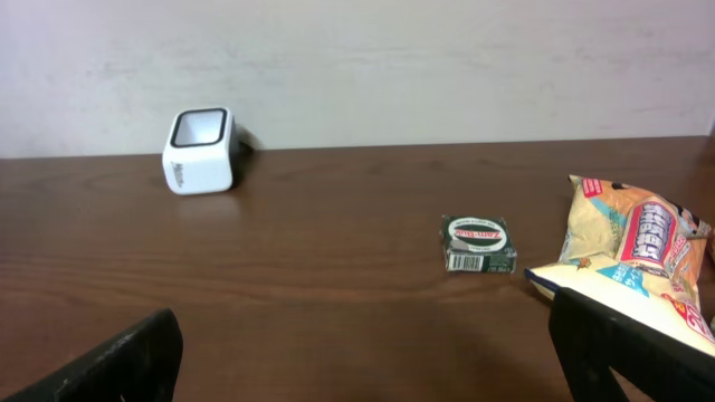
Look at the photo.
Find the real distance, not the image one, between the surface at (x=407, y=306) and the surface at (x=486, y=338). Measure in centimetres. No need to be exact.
7 cm
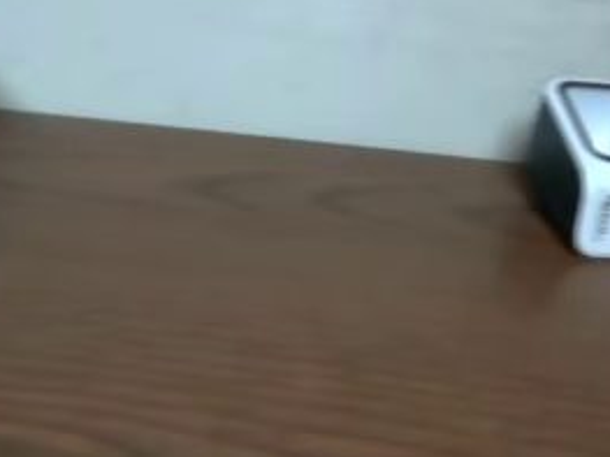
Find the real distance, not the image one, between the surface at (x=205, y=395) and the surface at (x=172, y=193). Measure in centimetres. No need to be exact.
20 cm
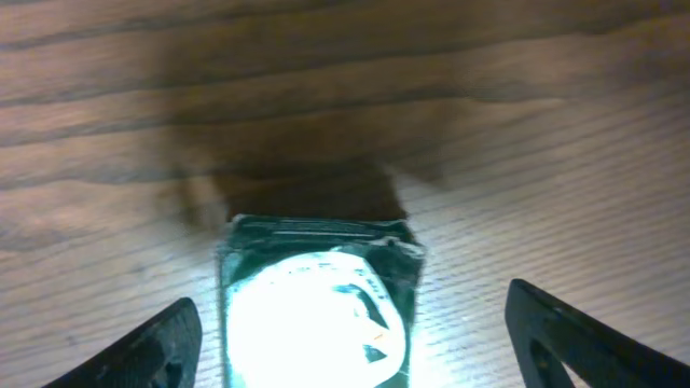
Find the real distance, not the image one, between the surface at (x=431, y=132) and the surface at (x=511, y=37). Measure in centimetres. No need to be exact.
4 cm
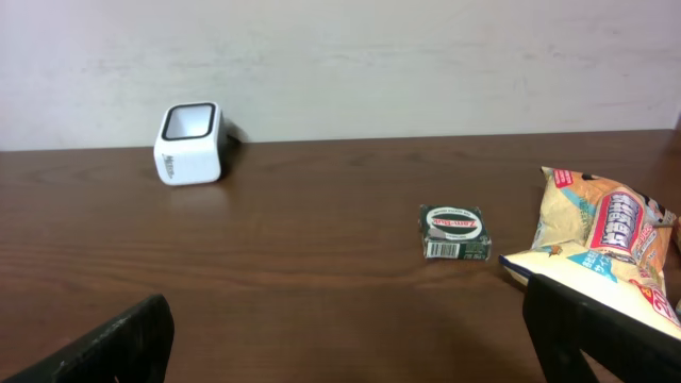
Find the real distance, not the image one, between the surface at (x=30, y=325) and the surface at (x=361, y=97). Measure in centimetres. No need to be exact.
49 cm
